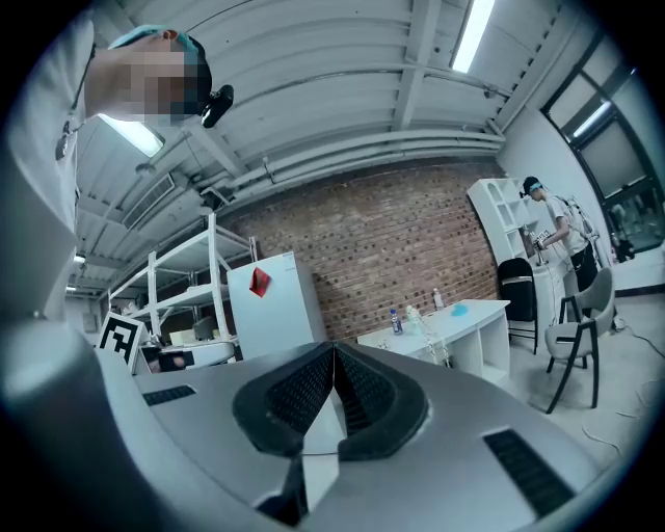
What's the depth to the desk at pixel (468, 316) in meters? A rough figure will do. Tell me briefly. If something is missing from the image, reply "N/A".
Depth: 0.9 metres.
